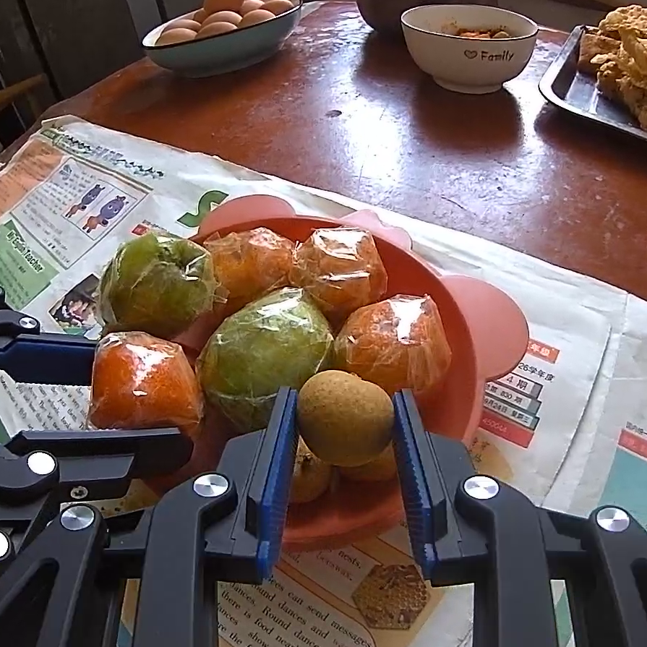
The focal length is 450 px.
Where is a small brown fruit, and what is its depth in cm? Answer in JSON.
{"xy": [343, 411], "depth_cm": 11.0}
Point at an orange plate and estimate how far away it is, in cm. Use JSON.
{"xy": [487, 333], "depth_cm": 15.6}
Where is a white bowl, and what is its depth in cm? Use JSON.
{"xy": [467, 66], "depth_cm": 29.5}
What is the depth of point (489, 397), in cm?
16.5
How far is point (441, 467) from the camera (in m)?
0.089
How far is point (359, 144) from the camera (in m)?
0.292
